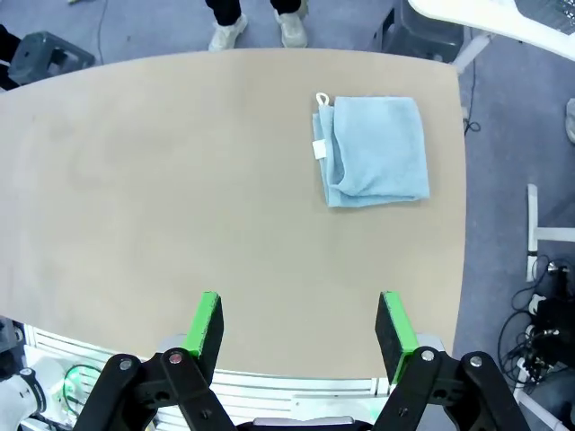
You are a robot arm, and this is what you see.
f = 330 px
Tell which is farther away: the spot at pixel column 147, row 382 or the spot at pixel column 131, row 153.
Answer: spot at pixel column 131, row 153
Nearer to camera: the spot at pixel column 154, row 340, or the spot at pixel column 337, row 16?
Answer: spot at pixel column 154, row 340
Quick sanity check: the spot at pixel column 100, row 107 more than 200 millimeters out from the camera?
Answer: Yes.
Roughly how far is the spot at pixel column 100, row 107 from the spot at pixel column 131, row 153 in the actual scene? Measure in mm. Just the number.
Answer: 143
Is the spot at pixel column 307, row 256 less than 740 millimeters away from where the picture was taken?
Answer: Yes.
